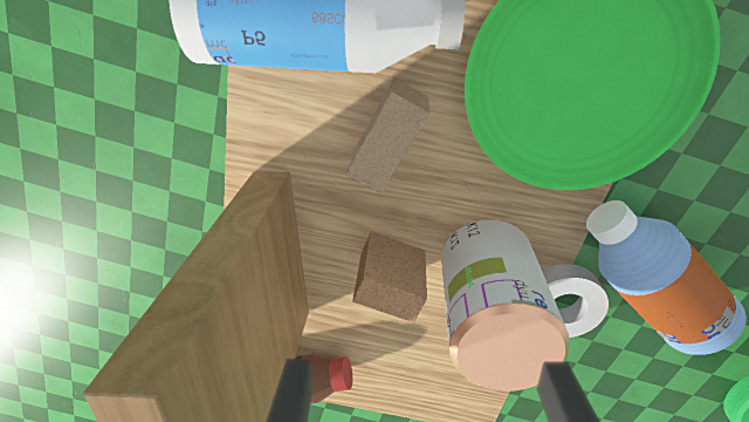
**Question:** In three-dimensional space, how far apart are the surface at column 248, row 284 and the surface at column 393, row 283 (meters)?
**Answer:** 0.107 m.

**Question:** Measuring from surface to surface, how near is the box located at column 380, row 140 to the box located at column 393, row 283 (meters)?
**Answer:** 0.056 m.

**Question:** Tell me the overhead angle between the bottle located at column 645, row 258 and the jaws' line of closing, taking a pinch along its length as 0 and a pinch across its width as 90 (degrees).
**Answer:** 44°.

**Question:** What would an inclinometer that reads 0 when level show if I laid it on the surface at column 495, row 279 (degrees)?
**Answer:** 90°.

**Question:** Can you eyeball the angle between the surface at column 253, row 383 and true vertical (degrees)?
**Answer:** 0°.

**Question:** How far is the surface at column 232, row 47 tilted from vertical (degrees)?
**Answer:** 57°.

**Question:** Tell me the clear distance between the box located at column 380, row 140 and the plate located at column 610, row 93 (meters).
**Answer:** 0.024 m.

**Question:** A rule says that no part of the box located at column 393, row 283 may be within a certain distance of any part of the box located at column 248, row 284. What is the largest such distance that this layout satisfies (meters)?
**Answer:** 0.052 m.

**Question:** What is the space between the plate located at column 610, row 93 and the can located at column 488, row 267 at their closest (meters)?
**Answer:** 0.039 m.

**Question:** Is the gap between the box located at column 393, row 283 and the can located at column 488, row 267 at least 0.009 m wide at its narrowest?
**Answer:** Yes.

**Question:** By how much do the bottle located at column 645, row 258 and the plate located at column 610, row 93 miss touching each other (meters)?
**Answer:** 0.013 m.

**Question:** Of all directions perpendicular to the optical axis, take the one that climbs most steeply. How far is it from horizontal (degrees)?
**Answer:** 29°.

